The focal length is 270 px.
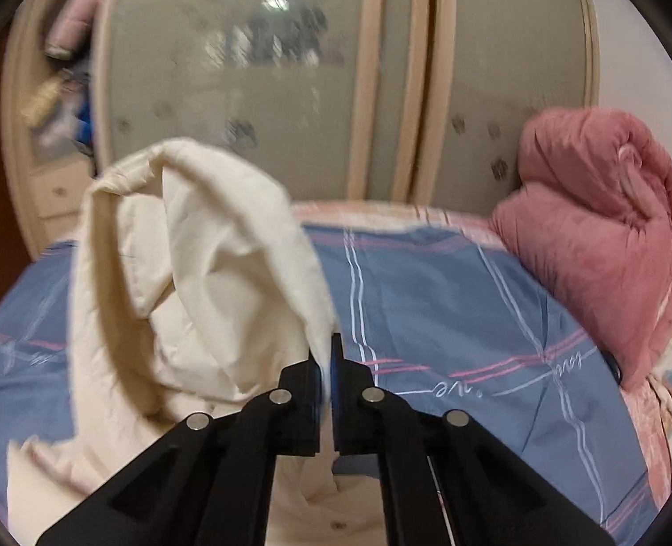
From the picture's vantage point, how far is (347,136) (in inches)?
26.56

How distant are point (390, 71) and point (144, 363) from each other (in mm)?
814

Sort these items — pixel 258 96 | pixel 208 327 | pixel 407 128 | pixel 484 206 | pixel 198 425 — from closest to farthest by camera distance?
pixel 198 425
pixel 208 327
pixel 258 96
pixel 407 128
pixel 484 206

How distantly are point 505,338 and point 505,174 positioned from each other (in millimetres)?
699

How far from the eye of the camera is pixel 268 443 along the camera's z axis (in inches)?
2.37

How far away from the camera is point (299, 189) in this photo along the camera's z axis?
2.463 ft

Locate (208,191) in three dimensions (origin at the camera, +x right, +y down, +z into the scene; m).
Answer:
(-0.069, -0.044, 0.132)

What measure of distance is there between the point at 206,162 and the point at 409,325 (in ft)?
1.069

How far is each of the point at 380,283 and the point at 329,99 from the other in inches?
19.89

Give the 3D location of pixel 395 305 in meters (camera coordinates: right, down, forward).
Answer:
(0.089, 0.048, 0.400)

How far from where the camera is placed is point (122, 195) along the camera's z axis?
162 mm

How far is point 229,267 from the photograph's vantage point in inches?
5.61

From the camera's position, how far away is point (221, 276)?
145 mm

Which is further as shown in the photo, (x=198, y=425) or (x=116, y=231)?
(x=116, y=231)

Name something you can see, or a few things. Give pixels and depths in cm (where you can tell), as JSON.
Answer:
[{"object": "rolled pink quilt", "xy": [596, 232]}, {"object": "hood", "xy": [189, 259], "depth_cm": 14.7}]

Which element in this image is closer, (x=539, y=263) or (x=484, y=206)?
(x=539, y=263)

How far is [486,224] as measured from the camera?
2.391 feet

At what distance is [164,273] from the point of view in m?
0.176
